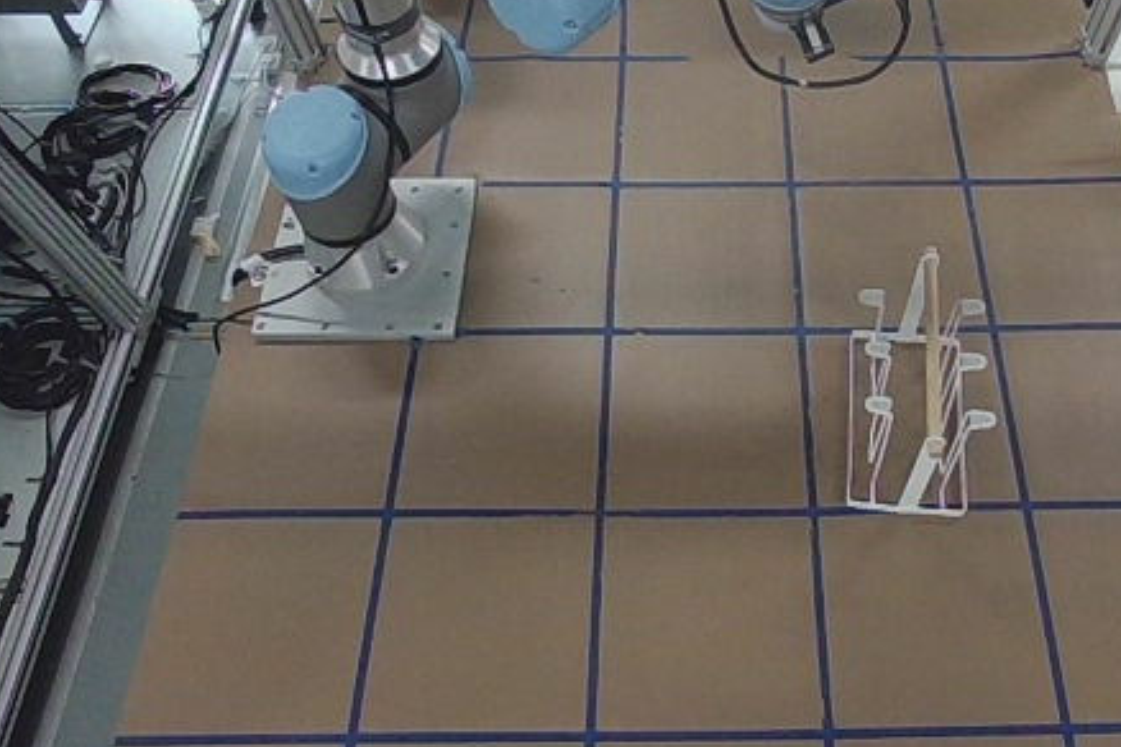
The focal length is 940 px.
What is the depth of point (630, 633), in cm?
99.8
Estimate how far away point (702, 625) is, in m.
1.001
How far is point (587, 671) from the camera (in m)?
0.976
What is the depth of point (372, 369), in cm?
115.5
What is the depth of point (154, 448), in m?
1.998
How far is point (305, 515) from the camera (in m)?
1.060
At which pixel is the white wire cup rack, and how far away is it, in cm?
(904, 446), 108.5 cm
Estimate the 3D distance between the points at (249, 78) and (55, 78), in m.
0.437
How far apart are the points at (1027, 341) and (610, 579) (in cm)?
58.7
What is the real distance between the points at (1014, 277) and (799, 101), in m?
0.411
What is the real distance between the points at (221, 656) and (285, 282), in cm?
46.6
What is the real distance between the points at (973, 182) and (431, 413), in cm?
78.2
